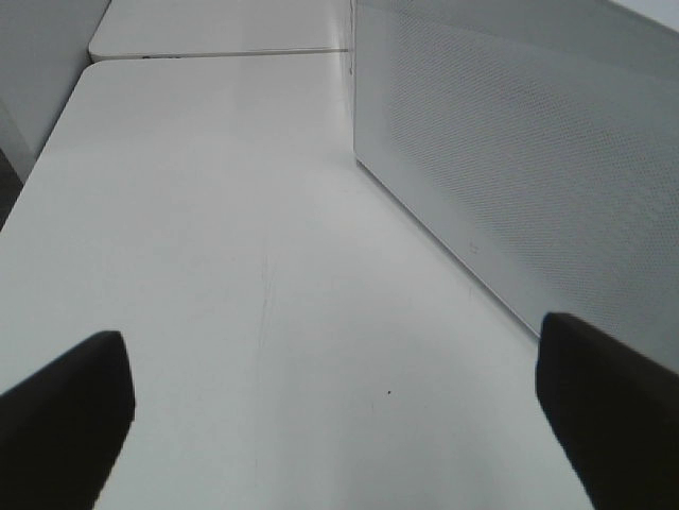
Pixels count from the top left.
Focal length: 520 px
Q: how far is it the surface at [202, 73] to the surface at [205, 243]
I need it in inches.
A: 11.3
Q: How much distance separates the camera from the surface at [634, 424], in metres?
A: 0.087
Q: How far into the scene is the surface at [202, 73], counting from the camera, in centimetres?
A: 66.5
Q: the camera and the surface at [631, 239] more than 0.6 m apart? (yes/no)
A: No
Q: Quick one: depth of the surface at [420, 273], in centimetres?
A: 44.8
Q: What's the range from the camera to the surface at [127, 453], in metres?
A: 0.353
